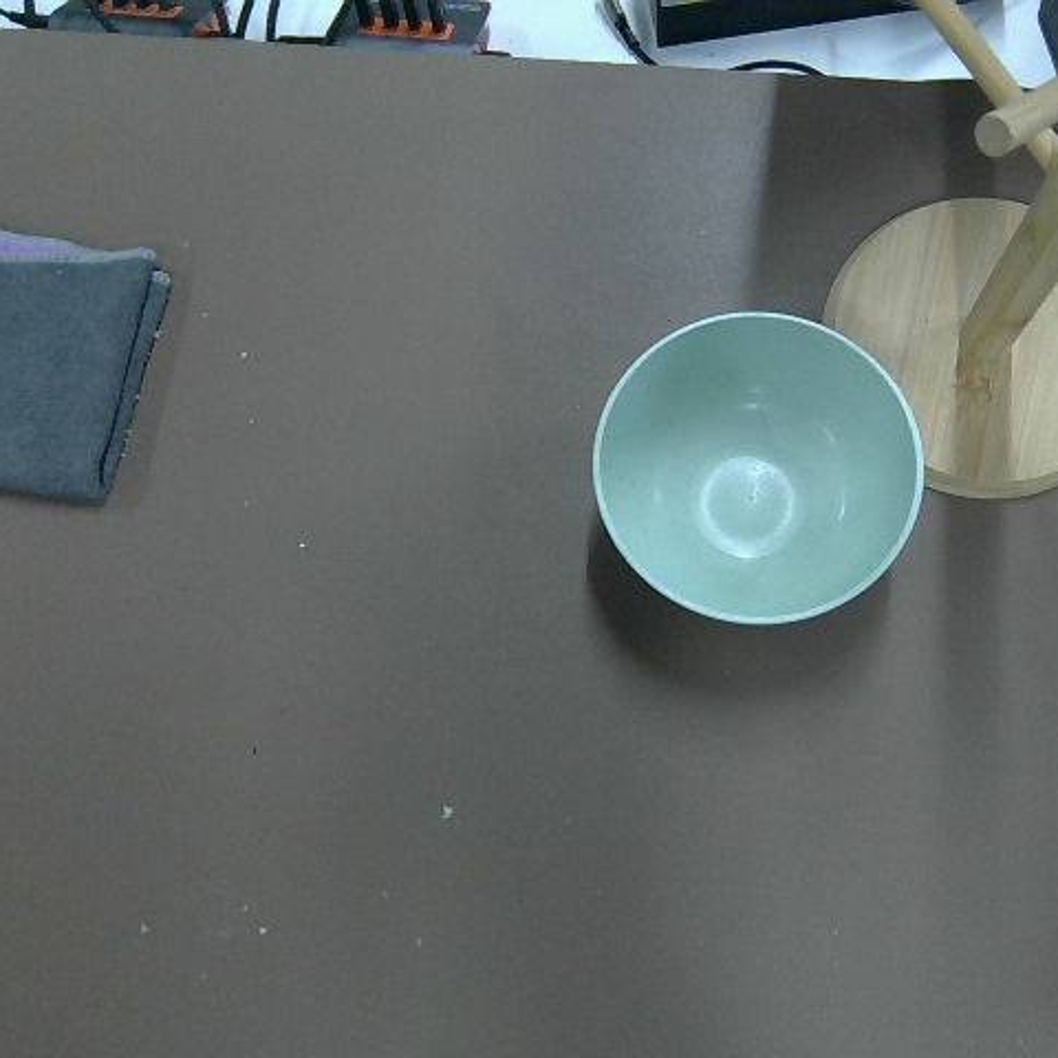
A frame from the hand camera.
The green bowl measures 5.3 inches across.
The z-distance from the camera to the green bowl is 18.3 inches.
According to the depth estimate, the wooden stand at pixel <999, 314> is 17.0 inches from the camera.
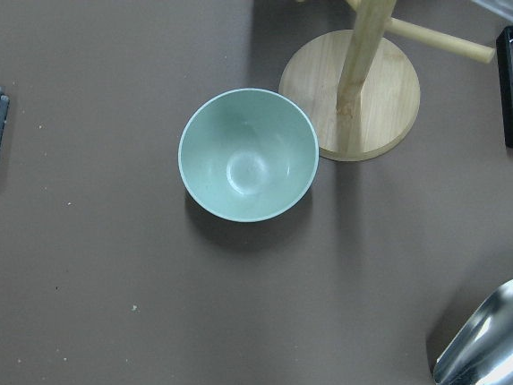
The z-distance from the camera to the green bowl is 17.5 inches.
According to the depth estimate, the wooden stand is 15.7 inches from the camera.
